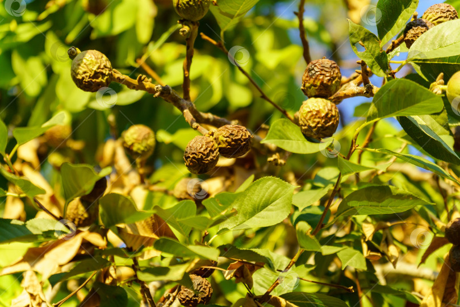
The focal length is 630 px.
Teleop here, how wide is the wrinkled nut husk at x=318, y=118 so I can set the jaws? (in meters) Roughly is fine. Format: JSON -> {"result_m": 0.03}
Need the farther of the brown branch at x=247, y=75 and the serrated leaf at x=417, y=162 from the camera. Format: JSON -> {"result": "brown branch"}
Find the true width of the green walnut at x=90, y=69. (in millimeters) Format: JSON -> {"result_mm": 33}
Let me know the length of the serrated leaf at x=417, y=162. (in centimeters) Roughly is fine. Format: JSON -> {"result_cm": 8}
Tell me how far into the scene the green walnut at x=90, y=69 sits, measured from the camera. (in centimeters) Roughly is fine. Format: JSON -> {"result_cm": 50}
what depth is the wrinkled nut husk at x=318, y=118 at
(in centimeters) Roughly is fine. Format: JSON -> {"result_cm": 48}
